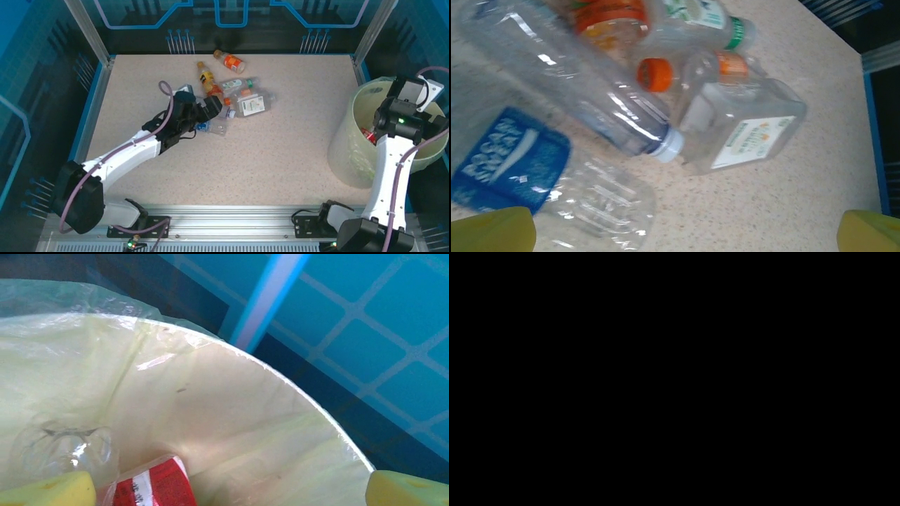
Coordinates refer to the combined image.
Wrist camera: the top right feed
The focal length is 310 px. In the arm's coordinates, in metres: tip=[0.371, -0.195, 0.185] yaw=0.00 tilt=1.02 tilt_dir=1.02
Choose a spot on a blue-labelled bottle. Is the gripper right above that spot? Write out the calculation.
Blue-labelled bottle: pixel (508, 165)
Going straight down, the gripper lands at: (554, 221)
Offset right in the image ≈ -0.032 m
Offset up in the image ≈ 0.028 m
Image right, in the arm's axes = (cos(yaw), sin(yaw)) = (cos(0.00), sin(0.00)) = (1.000, 0.000)
Image up, in the arm's axes = (-sin(yaw), cos(yaw)) = (0.000, 1.000)
Move = offset right × image right + offset up × image up = -0.032 × (1.000, 0.000) + 0.028 × (0.000, 1.000) = (-0.032, 0.028) m
Target = tip + move = (0.371, -0.195) + (-0.032, 0.028) = (0.339, -0.167) m
Length of the move = √((-0.032)² + 0.028²) = 0.043 m
Lined up (within 0.02 m)? 0.043 ≥ 0.02, so no
